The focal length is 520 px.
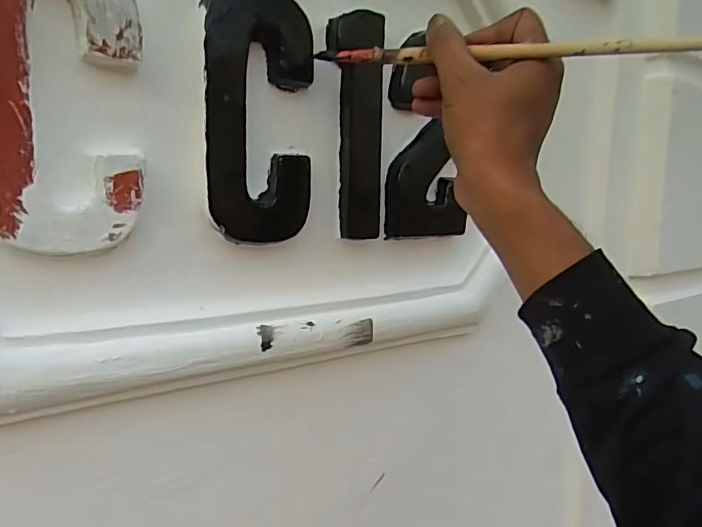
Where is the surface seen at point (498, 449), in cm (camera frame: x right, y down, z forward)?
(18.6, 23.5, 65.1)

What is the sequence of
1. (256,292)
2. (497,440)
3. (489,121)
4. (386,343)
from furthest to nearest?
(497,440), (386,343), (256,292), (489,121)

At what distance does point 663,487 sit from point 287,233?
0.315 meters

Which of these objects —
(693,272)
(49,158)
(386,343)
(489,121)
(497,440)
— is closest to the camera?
(489,121)

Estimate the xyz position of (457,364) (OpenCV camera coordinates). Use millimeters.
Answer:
(122, 116, 592)

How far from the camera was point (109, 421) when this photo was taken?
406 millimetres

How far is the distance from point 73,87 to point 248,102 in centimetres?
12.2

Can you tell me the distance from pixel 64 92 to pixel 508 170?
0.289m

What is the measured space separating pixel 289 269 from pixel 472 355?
25.6cm

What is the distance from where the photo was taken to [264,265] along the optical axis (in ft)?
1.470

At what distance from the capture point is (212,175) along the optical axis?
407 mm

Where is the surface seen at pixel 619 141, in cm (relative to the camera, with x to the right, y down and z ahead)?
(34.4, -15.7, 65.3)

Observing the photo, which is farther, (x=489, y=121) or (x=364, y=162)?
(x=364, y=162)

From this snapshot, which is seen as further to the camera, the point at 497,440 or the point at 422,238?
the point at 497,440

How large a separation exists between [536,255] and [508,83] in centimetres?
10.5

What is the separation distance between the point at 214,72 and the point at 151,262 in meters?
0.150

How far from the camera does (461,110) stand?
1.039 ft

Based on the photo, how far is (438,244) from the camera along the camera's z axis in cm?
54.4

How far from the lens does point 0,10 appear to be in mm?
324

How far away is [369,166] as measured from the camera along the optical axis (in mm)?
479

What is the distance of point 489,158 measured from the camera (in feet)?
1.013

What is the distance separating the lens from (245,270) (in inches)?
17.34

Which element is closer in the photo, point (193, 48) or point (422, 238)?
point (193, 48)
